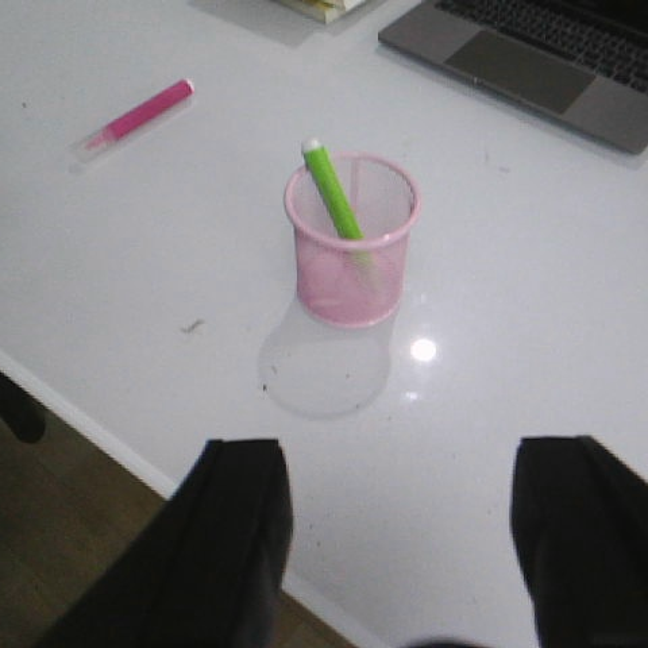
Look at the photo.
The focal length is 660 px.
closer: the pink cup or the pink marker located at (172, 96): the pink cup
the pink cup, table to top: 3.9 inches
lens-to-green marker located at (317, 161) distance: 17.0 inches
